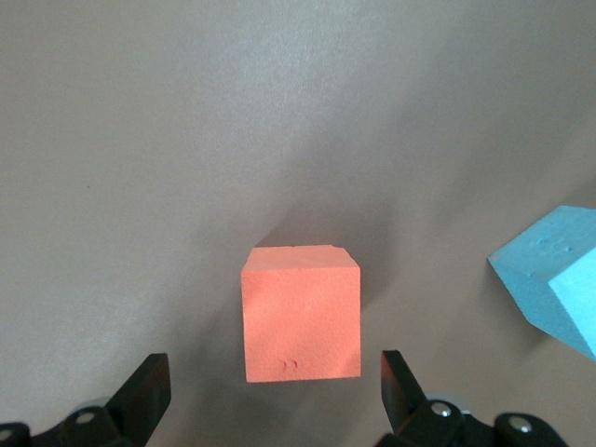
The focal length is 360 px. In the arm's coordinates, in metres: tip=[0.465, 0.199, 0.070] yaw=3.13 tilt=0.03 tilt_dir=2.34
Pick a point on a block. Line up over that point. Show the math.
Block: pixel (301, 291)
Where the gripper would land: (277, 336)
Gap right in the picture ≈ 0.013 m
Gap up in the picture ≈ 0.024 m
Picture right, in the arm's axes = (cos(yaw), sin(yaw)) = (cos(3.13), sin(3.13)) = (-1.000, 0.012)
Picture up, in the arm's axes = (-sin(yaw), cos(yaw)) = (-0.012, -1.000)
Move = gap right × picture right + gap up × picture up = 0.013 × (-1.000, 0.012) + 0.024 × (-0.012, -1.000) = (-0.013, -0.024) m
New position = tip + move = (0.465, 0.199) + (-0.013, -0.024) = (0.452, 0.175) m
Distance to move = √((-0.013)² + (-0.024)²) = 0.027 m
Lined up before the move (within 0.02 m)? 0.027 ≥ 0.02, so no
